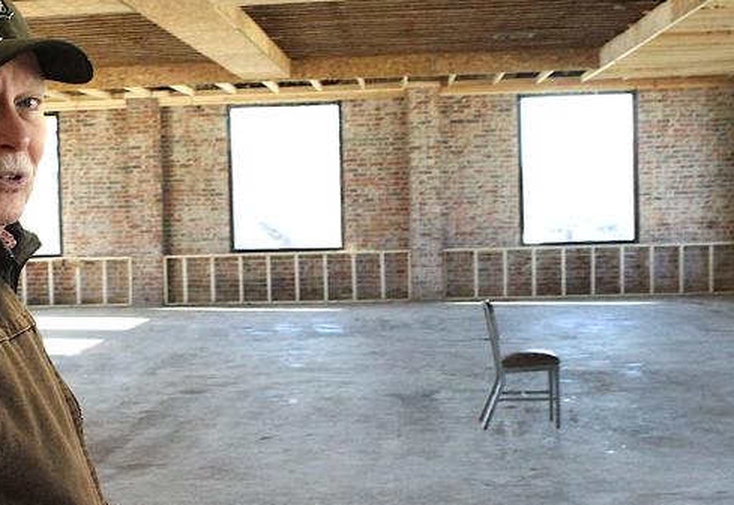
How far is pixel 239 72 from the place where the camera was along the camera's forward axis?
16.3 metres

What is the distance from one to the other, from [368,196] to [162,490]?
1409 centimetres

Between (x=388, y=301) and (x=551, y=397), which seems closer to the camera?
(x=551, y=397)

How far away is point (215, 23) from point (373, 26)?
3447 mm

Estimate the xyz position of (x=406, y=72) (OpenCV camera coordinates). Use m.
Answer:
(0.49, -2.28, 17.45)

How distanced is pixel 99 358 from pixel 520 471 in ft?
23.5

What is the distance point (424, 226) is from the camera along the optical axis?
2103cm

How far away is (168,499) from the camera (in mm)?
7363

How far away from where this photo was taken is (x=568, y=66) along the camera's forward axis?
678 inches

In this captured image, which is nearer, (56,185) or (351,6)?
(351,6)

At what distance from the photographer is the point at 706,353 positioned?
13.2 meters

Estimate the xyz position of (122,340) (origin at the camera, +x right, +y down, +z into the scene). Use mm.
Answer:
(-2900, 1038, 15891)

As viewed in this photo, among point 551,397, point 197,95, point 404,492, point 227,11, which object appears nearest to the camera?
point 404,492

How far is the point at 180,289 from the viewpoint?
850 inches

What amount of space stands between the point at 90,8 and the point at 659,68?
9656mm

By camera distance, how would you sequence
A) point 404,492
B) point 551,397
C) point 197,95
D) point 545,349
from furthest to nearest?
point 197,95 > point 545,349 > point 551,397 > point 404,492

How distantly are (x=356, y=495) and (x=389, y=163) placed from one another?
1431cm

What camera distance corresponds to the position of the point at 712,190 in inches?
825

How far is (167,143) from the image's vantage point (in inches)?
854

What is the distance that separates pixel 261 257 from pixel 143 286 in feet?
6.46

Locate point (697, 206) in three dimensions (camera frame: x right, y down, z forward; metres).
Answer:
(4.98, -0.68, 20.93)

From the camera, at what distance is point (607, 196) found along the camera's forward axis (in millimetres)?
21045

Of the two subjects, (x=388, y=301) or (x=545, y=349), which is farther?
(x=388, y=301)
